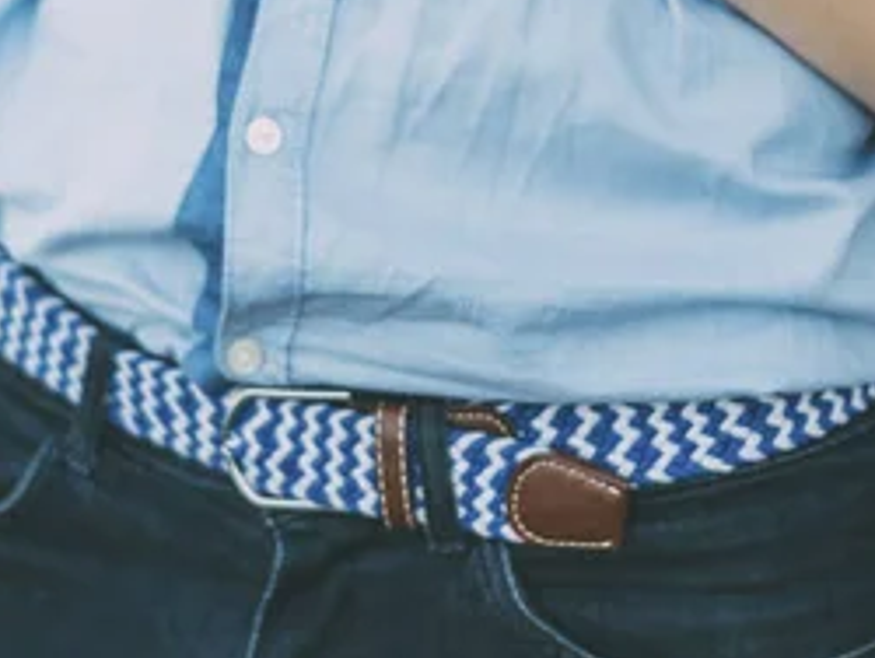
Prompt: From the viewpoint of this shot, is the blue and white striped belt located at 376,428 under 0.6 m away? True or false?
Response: false

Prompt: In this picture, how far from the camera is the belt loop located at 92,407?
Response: 1.6 m

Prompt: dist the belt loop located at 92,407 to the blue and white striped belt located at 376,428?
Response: 0.1 m

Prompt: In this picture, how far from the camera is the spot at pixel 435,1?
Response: 1.5 m

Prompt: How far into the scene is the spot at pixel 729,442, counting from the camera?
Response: 1.5 m

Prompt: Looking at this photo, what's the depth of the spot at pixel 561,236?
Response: 1.5 m

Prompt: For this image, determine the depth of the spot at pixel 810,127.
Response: 1.5 m

